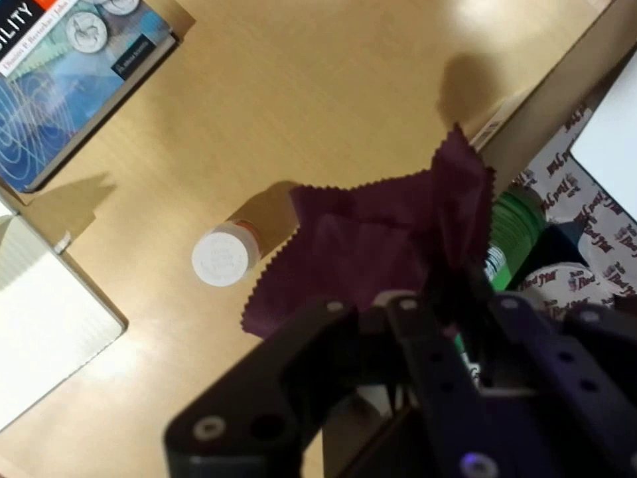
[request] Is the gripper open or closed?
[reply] The gripper is closed on a piece of cloth.
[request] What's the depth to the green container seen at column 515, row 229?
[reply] Estimated at 36.2 cm.
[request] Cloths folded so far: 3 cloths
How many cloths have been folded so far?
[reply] 3 cloths have been folded so far.
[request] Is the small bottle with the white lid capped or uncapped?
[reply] It is capped.
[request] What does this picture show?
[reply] A black robot gripper holds a dark maroon cloth with zigzag edges above a light wooden surface, with a book, a notebook, a small white-capped bottle and a box holding a green bottle around it.
